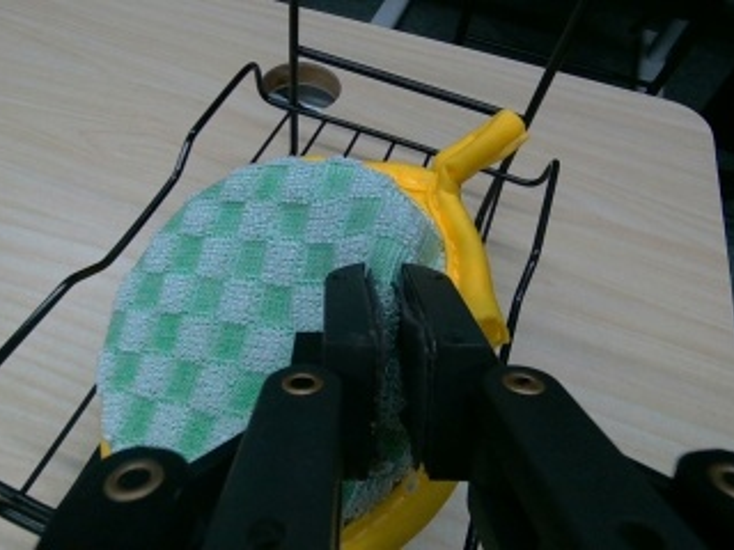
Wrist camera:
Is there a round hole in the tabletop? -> Yes, behind the rack.
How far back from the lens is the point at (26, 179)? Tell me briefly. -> The point at (26, 179) sits about 24.9 cm away.
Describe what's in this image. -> A black gripper is closing on a round checked cloth item with yellow edging, which sits in a wire rack on a wood-grain table.
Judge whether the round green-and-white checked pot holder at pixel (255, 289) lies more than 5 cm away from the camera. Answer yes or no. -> Yes.
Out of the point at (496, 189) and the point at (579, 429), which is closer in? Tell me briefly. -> It's the point at (579, 429).
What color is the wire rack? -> The wire rack is black.
